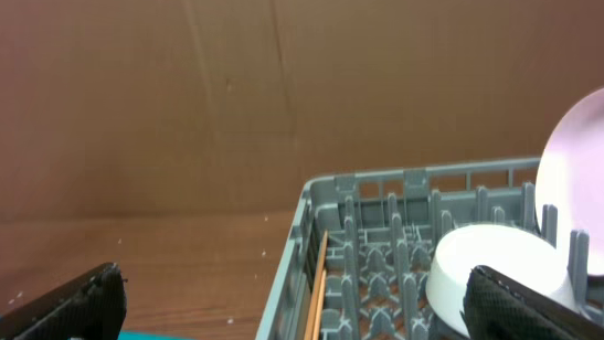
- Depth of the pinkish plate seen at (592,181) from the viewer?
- 15.1 inches
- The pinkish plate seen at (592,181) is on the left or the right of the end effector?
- Right
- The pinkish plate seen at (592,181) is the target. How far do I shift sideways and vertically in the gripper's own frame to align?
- Right by 12.7 inches / down by 4.6 inches
